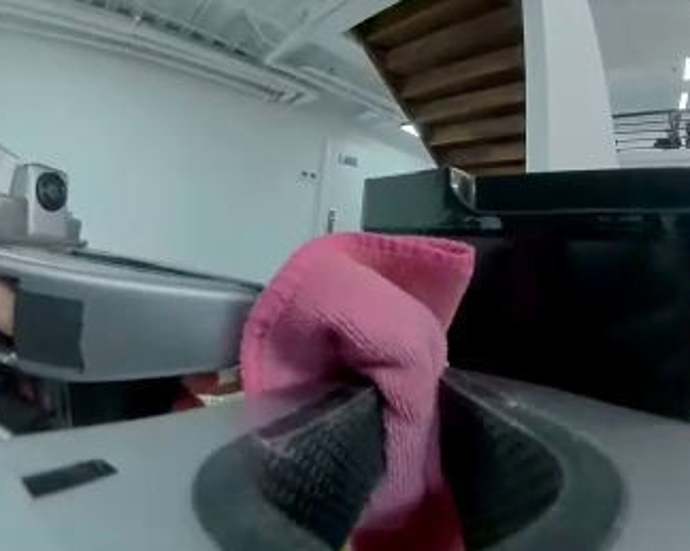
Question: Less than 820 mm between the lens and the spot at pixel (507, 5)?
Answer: nope

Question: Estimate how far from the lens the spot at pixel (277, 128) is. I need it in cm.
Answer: About 319.4 cm.

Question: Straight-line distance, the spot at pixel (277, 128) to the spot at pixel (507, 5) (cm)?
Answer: Roughly 250.8 cm in a straight line.

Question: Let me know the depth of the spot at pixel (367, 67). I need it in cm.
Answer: Depth: 243.4 cm.

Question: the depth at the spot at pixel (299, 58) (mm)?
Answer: Roughly 2453 mm from the viewpoint.

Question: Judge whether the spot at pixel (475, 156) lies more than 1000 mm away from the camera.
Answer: yep

